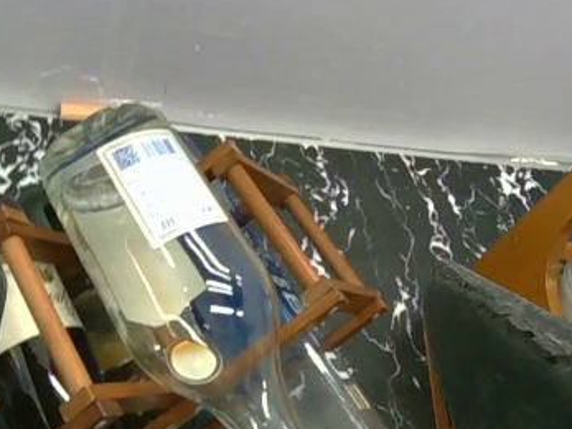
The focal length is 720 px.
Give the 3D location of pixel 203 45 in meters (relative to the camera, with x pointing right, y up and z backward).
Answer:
(-0.086, 0.176, -0.731)

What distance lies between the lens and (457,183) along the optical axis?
2.886 feet

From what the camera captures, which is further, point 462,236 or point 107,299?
point 462,236

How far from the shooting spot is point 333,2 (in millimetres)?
717

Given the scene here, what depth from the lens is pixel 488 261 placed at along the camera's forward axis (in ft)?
2.14

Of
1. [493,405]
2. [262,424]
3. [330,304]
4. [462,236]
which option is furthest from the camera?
[462,236]

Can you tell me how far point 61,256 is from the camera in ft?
1.39

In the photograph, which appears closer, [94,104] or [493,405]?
[493,405]

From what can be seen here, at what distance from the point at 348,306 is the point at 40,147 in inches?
14.95

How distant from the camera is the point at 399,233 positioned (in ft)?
2.62

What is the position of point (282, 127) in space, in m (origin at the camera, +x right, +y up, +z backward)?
(-0.005, 0.101, -0.831)

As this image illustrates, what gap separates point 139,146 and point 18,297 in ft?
0.35

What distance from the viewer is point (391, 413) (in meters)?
0.67

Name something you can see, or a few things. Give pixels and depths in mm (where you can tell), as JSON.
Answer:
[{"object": "wine rack", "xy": [42, 314], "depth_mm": 362}, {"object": "clear wine bottle", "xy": [168, 256]}]

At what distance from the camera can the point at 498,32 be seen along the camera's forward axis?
791 millimetres

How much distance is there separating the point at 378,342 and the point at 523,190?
0.33 metres

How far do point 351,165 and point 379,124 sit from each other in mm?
75

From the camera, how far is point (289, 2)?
70.7 cm
